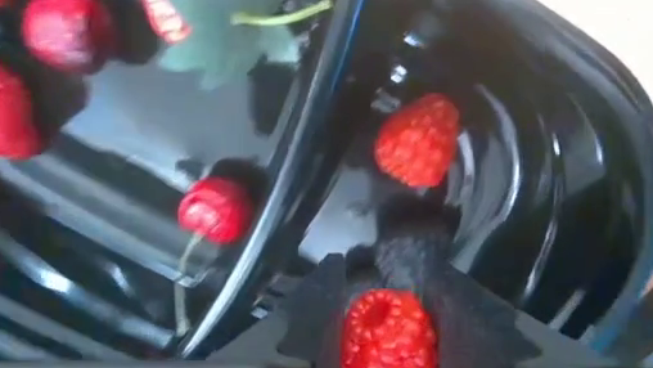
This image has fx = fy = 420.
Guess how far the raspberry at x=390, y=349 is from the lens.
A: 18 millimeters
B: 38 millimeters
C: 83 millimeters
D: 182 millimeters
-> C
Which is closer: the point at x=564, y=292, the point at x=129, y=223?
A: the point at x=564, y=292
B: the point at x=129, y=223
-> A
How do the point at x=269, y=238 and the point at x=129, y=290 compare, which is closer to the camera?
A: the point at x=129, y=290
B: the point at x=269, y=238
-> B
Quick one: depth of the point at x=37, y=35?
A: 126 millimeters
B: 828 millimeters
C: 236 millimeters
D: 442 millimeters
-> A
